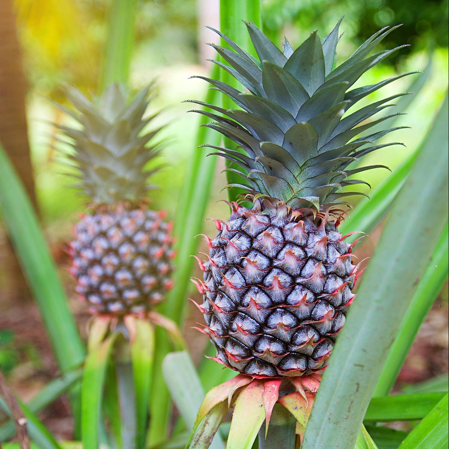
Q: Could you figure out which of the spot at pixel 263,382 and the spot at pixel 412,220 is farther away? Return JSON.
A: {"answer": "spot at pixel 263,382"}
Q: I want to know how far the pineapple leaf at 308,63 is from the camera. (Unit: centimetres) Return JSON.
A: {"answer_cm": 54.0}
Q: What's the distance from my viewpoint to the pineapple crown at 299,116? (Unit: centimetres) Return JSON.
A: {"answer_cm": 55.9}
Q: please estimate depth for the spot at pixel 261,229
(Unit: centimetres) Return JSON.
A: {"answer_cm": 56.5}
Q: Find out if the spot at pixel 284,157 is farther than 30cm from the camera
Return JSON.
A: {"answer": true}
